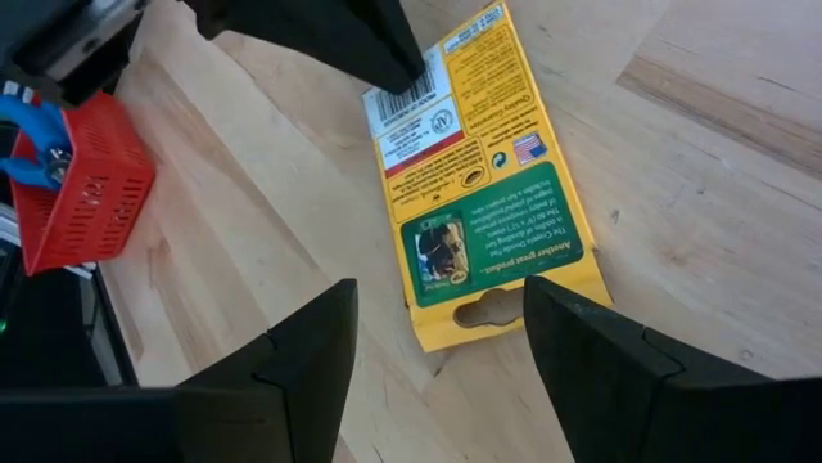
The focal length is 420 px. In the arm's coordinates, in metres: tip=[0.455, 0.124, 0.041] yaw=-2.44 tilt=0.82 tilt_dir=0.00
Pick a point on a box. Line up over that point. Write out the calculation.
Box: at (489, 225)
Going straight down, the gripper lands at: (509, 297)
Offset right in the picture ≈ -0.006 m
Offset up in the picture ≈ 0.024 m
Picture right, in the arm's axes = (cos(yaw), sin(yaw)) = (cos(-2.44), sin(-2.44)) = (-0.764, -0.645)
Picture up, in the arm's axes = (-sin(yaw), cos(yaw)) = (0.645, -0.764)
Move = offset right × picture right + offset up × picture up = -0.006 × (-0.764, -0.645) + 0.024 × (0.645, -0.764) = (0.020, -0.014) m
Target = tip + move = (0.455, 0.124) + (0.020, -0.014) = (0.475, 0.110) m
Length of the move = √(0.020² + (-0.014)²) = 0.024 m
Lined up already (within 0.02 m)? 0.024 ≥ 0.02, so no
